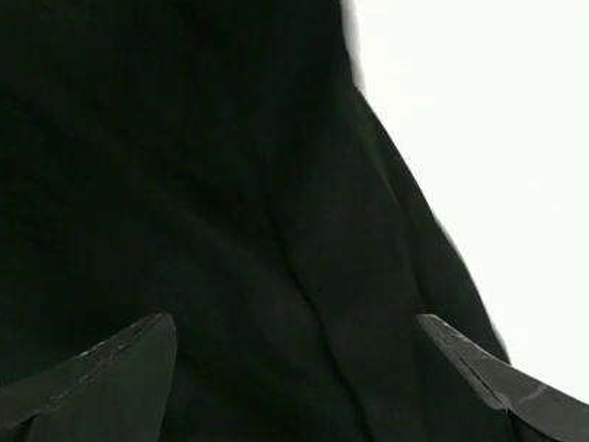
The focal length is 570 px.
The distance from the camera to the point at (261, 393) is 27.1 cm.
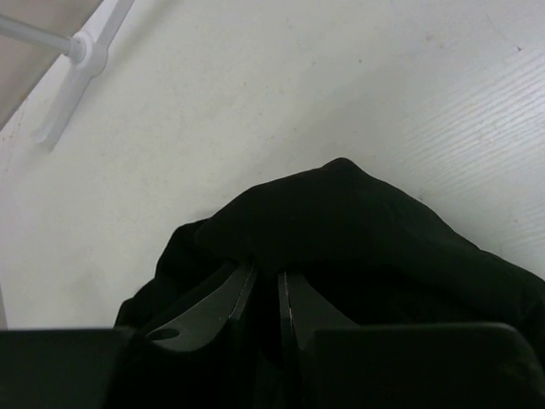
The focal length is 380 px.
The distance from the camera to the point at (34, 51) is 64.6 cm.
